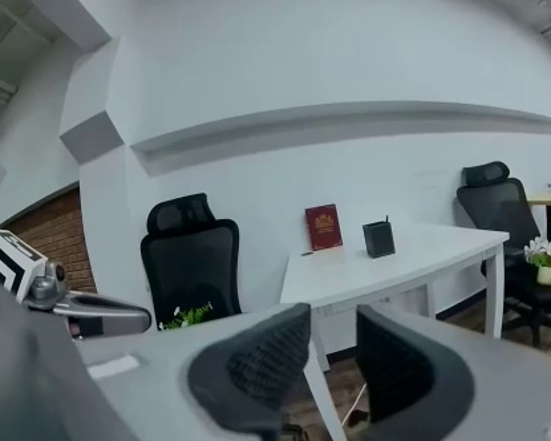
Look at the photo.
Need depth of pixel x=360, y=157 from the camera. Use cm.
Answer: 102.6 cm
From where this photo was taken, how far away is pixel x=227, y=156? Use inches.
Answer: 43.0 in
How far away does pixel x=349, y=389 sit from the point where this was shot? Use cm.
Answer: 84.8 cm
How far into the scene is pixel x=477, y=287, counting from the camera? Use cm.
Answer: 98.9 cm
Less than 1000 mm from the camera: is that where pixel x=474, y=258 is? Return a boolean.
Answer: true
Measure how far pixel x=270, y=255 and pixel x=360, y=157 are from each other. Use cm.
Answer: 74.6 cm
